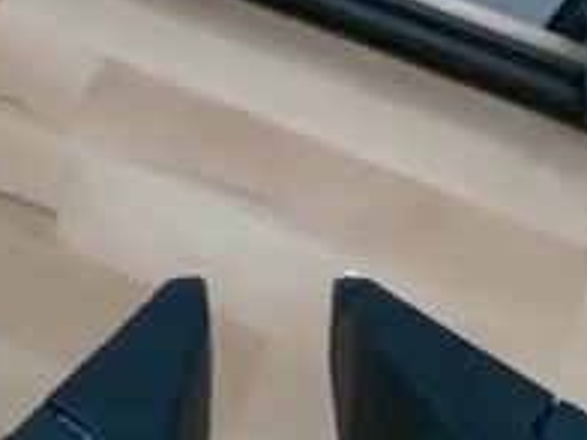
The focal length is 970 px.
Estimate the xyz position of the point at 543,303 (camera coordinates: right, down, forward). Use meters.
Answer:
(0.099, 0.033, 0.408)

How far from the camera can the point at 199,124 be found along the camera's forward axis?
0.42 meters

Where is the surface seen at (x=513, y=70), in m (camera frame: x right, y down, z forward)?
(0.094, -0.065, 0.432)

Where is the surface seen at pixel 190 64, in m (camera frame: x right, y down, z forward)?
(-0.046, -0.069, 0.426)

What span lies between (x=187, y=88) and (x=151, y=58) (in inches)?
0.85

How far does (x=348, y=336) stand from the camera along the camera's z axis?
0.10 m

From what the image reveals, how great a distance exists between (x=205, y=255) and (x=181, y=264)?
0.034 ft

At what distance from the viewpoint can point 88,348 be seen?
37.4cm

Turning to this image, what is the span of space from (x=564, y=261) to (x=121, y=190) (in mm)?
185

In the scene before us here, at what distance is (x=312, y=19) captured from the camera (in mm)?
440

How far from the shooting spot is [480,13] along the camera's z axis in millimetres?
443

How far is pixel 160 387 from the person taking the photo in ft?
0.26

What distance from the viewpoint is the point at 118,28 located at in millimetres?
427

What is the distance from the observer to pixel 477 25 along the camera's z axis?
43.7 centimetres

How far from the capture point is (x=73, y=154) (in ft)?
1.32

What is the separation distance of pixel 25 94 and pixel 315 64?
128 mm

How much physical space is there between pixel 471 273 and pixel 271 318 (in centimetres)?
8.5
